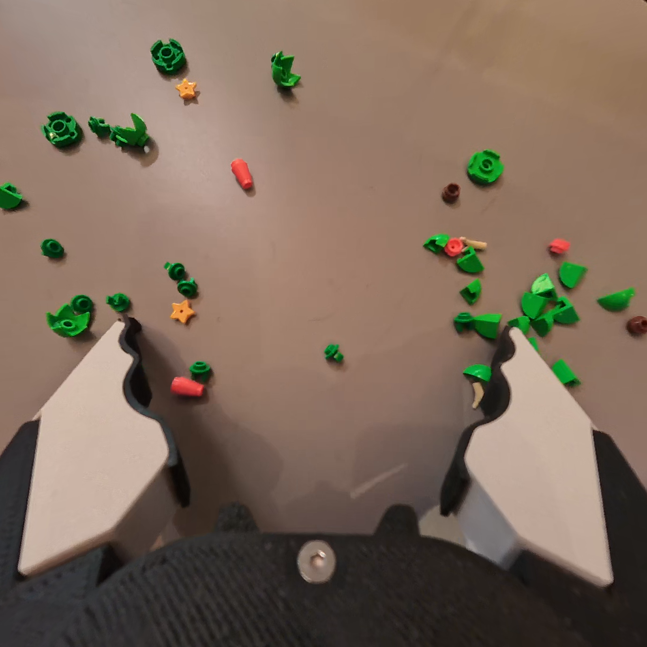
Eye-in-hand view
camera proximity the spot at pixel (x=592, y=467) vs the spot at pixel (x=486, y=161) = spot at pixel (x=592, y=467)
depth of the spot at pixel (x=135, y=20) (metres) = 0.17
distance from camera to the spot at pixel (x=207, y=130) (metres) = 0.16
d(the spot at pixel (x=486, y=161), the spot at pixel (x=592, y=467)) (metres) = 0.14
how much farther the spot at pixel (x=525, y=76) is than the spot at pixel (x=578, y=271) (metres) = 0.03
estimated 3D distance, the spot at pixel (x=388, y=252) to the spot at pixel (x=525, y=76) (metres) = 0.12
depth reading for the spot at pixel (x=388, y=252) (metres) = 0.15
